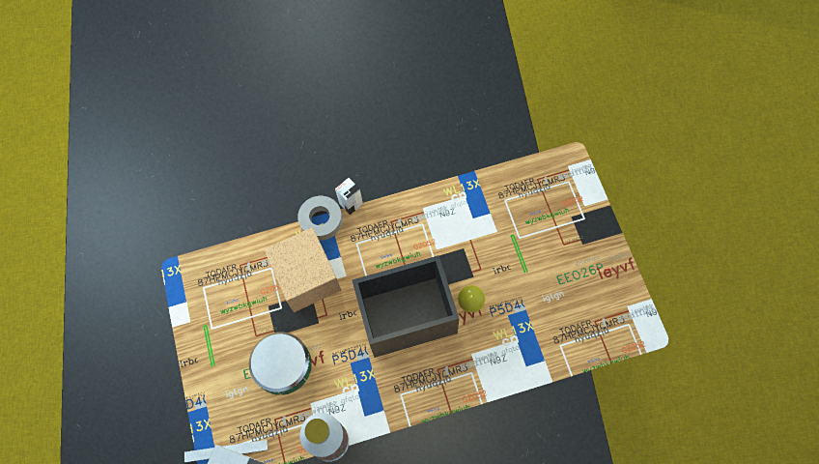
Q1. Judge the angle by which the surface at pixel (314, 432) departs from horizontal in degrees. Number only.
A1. 0

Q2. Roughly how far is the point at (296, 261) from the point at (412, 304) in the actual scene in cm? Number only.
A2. 18.2

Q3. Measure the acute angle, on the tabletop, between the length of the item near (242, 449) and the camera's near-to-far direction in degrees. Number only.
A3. 87

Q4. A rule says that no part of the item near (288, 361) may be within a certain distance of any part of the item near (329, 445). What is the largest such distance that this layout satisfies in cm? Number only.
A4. 5.8

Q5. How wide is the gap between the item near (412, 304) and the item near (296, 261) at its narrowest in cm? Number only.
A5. 2.7

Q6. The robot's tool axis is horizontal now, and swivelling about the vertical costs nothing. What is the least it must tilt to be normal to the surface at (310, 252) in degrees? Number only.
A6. 90

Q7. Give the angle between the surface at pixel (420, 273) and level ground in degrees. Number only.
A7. 90

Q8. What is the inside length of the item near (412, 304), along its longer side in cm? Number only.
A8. 11.2

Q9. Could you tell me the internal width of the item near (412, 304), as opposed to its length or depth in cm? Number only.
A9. 8.1

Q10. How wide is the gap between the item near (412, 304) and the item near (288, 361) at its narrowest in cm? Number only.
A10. 8.7

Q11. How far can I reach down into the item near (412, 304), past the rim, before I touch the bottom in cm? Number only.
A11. 7.8

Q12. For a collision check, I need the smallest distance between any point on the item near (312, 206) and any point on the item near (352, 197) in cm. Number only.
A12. 0.5

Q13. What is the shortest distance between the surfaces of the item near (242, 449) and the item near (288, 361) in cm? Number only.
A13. 6.2

